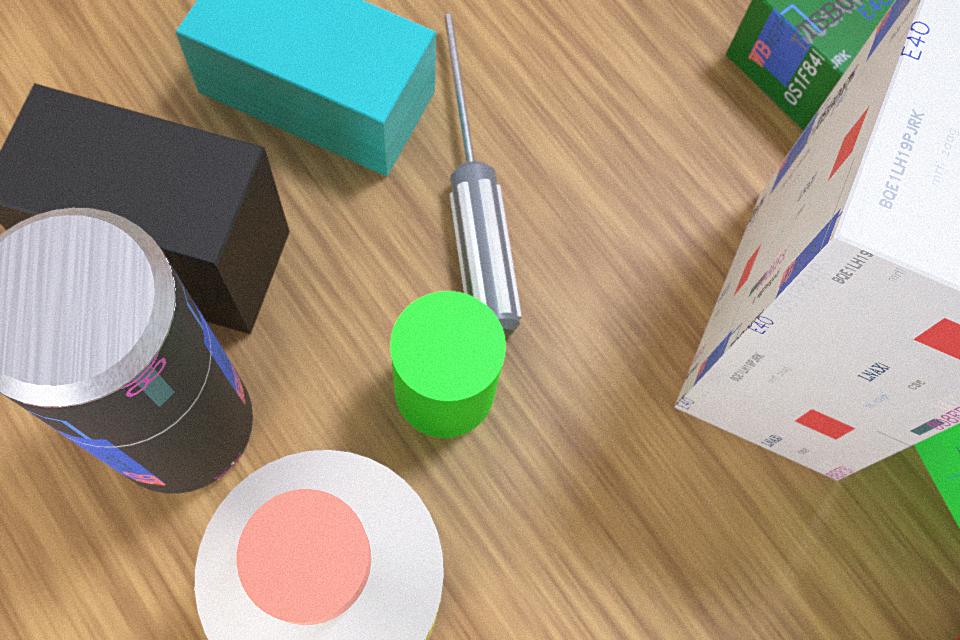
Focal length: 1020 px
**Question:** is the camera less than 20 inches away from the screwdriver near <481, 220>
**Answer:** yes

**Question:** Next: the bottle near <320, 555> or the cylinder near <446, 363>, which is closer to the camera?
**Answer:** the bottle

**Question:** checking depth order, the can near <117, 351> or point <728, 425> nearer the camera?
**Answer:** The closer one is the can near <117, 351>.

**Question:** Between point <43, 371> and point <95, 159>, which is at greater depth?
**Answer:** Point <95, 159> sits farther back.

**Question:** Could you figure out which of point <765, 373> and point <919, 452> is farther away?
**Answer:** I think point <919, 452>.

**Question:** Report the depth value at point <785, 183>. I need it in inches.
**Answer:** The depth is 14.2 inches.

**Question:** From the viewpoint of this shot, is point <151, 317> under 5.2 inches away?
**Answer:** no

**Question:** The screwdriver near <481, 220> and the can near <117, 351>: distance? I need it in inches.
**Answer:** 6.9 inches or so.

